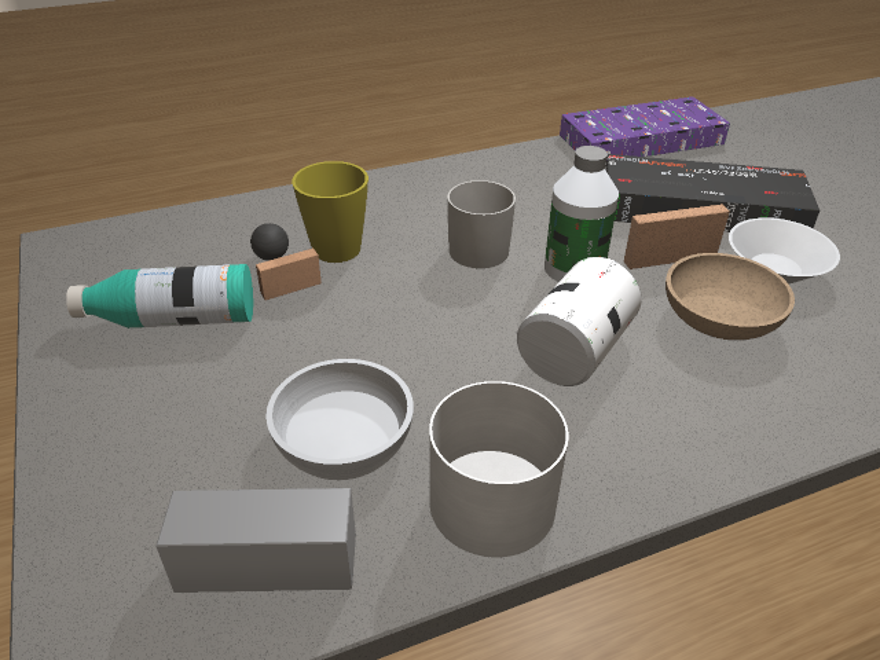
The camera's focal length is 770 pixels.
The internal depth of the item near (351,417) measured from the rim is 2.6 cm.
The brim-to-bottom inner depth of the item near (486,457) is 7.5 cm.
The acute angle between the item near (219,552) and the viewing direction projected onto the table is 88 degrees.
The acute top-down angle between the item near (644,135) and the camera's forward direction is 72 degrees.
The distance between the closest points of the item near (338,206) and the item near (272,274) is 2.3 cm.
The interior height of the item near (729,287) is 2.9 cm.
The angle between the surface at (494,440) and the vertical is 0 degrees.
